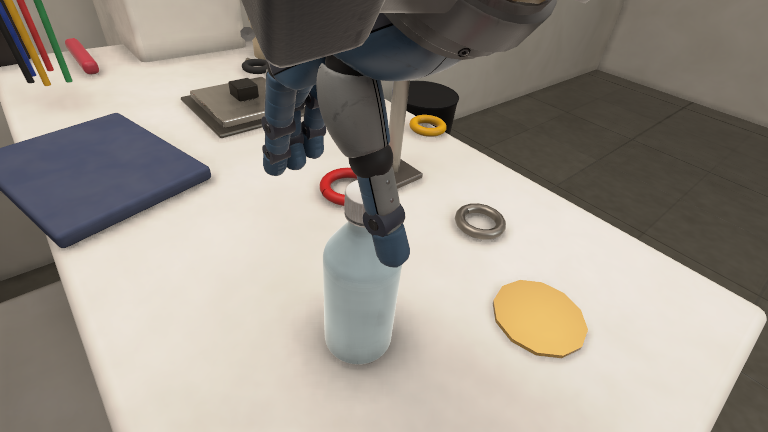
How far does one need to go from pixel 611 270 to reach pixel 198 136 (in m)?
0.651

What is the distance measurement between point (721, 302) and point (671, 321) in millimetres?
85

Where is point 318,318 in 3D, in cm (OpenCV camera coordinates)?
(-6.7, 10.6, 42.2)

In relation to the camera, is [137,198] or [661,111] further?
[661,111]

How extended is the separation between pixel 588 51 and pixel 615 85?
35.3cm

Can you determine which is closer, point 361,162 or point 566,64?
point 361,162

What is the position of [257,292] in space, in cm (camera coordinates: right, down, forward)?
(-13.6, 8.3, 44.2)

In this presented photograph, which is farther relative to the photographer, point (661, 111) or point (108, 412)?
point (661, 111)

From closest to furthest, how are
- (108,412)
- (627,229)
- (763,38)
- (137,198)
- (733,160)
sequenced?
(108,412)
(137,198)
(627,229)
(733,160)
(763,38)

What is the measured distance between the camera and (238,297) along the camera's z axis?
1.428 feet

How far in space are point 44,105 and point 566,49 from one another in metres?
3.246

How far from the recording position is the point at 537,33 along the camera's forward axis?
2.708m

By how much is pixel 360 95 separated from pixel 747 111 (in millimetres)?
3907

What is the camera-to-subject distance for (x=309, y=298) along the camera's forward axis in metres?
0.441

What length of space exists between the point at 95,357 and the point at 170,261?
0.123m

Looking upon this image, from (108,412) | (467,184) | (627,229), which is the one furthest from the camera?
(627,229)

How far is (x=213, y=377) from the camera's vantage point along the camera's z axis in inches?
14.37

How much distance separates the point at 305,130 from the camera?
25.2 cm

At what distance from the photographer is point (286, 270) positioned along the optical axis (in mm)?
470

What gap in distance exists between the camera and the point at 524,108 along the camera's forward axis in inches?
111.47

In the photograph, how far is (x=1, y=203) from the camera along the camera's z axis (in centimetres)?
126.0

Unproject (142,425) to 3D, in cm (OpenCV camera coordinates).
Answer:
(-19.4, 16.8, 33.0)

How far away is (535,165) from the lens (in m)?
2.241
